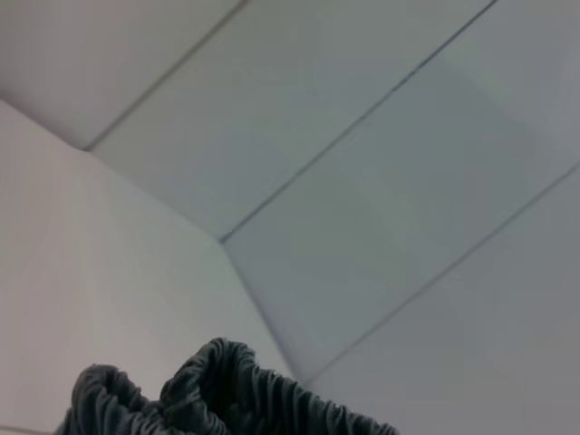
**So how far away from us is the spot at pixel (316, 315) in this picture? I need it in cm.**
99.8 cm

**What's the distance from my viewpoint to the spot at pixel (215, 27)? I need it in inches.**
35.2 in

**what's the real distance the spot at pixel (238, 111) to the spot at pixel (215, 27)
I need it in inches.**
6.2 in

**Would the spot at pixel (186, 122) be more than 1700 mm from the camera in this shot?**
no

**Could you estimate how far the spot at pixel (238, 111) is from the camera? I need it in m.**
0.999 m

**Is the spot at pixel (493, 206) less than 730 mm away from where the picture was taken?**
no

